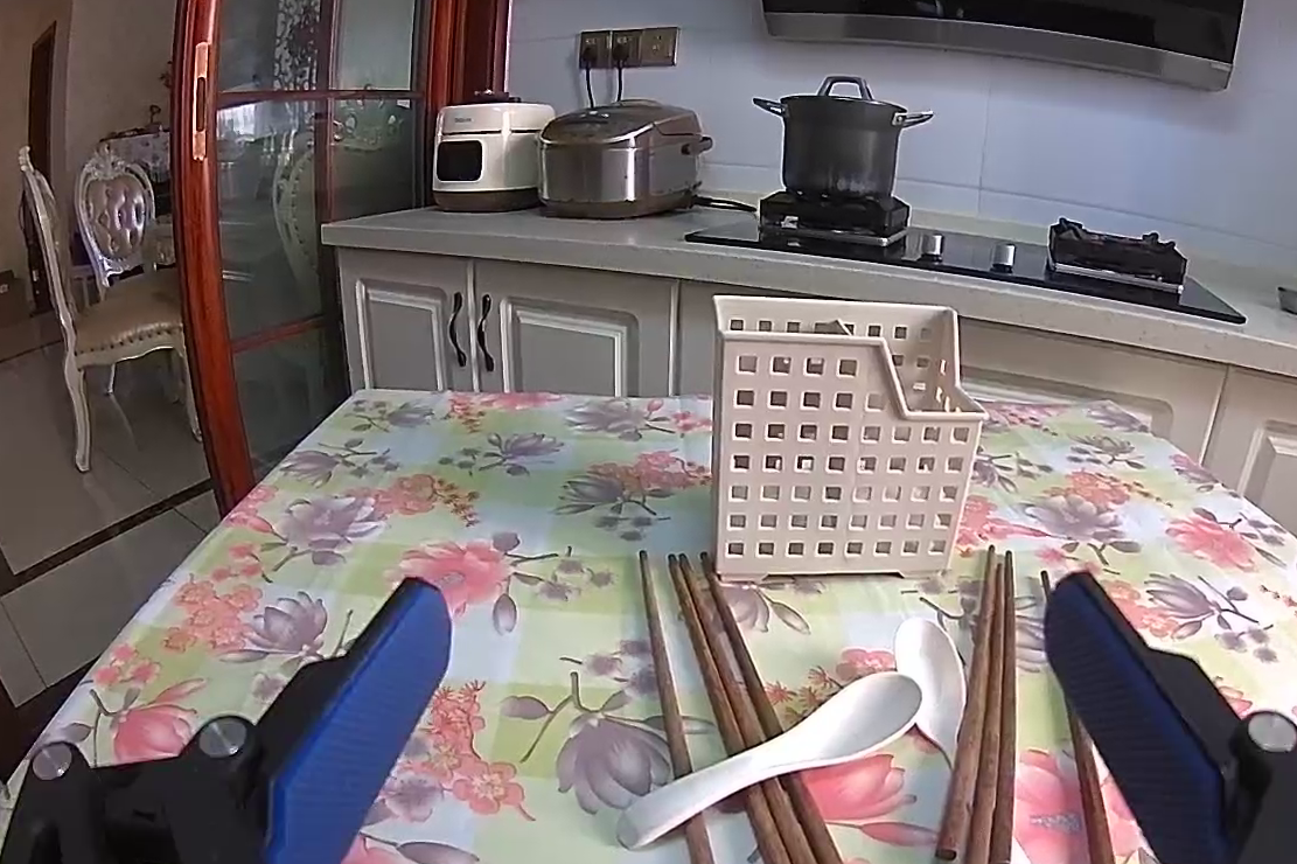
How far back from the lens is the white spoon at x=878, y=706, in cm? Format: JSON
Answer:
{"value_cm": 29.4}
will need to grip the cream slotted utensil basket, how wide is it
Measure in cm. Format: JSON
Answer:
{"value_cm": 14.5}
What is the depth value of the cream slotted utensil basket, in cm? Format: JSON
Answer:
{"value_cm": 37.4}
